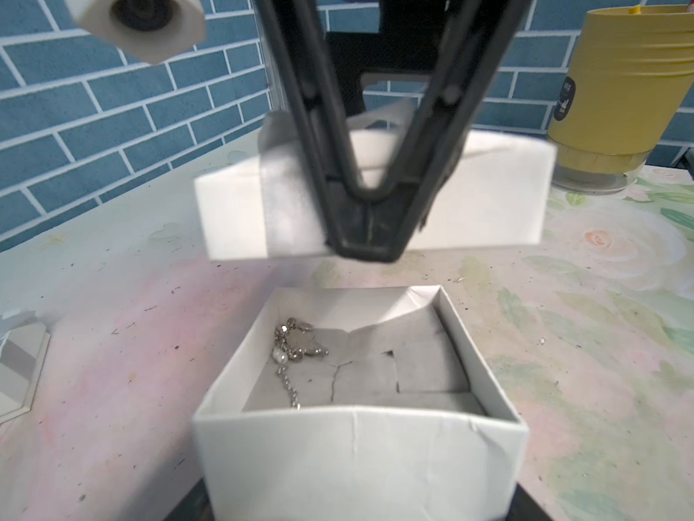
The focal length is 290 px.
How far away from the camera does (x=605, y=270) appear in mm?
260

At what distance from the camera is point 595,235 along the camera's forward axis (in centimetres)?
29.9

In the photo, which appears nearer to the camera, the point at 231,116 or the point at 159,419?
the point at 159,419

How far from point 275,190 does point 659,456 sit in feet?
0.770

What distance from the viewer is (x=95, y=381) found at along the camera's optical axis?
0.687ft

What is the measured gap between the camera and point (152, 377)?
0.685ft

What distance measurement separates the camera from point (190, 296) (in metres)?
0.267

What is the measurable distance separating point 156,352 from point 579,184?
18.61 inches

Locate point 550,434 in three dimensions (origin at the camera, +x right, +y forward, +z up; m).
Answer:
(0.118, 0.161, -0.095)

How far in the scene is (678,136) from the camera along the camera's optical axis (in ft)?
1.393

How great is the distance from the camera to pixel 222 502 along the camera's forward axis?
5.8cm

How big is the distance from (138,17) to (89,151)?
0.437 meters

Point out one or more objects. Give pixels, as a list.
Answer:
- silver necklace (293, 349)
- white jewelry box (360, 452)

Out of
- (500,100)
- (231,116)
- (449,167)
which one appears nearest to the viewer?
(449,167)

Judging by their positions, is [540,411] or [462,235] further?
[540,411]

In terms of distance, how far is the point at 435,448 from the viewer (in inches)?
2.23

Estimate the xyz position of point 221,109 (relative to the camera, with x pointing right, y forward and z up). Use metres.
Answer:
(-0.239, 0.583, 0.267)

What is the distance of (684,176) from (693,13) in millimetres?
215
